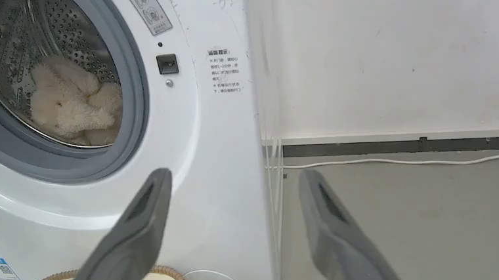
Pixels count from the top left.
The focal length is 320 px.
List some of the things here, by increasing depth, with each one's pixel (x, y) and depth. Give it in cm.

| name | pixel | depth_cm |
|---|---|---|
| beige plush toy | [60, 106] | 59.7 |
| beige plush toy | [109, 98] | 64.5 |

